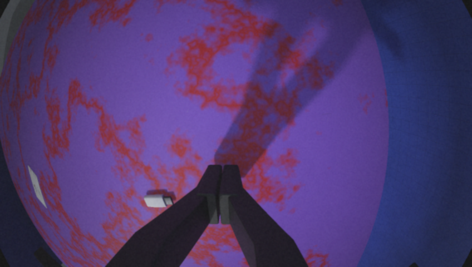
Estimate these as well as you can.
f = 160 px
How far does the plug sit from the gripper fingertips in meters? Just the number.
0.062
What's the offset between my fingertips and the spot at pixel 349,159, per axis of my own frame in meters?
0.107 to the right; 0.008 up; 0.006 forward
how far should the hand go to the side and up or down to be in front of the spot at pixel 106,126
[meters]
0.102 to the left; 0.037 up
How far apart sideways are the gripper tips and the spot at pixel 230,20, and in what direction in meters?
0.005 to the right
Tool frame: the spot at pixel 230,20's up/down offset from the tool axis in meters?
0.110 up
What is the remaining forward travel for the fingers to reach the spot at pixel 230,20 in meters? Just the number.
0.006
